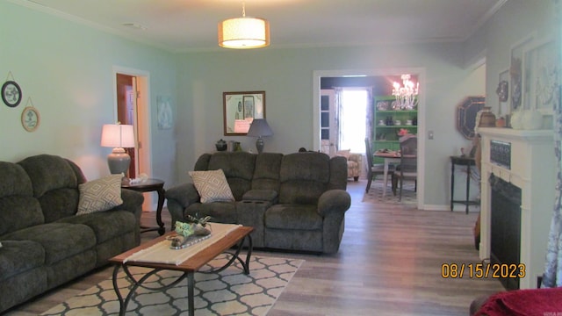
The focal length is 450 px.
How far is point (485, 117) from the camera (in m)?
4.137
